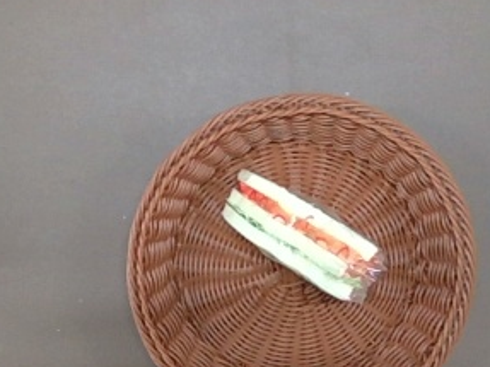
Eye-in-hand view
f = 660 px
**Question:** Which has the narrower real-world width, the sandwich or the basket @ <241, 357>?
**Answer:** sandwich

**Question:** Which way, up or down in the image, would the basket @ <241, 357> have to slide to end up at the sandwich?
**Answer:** up

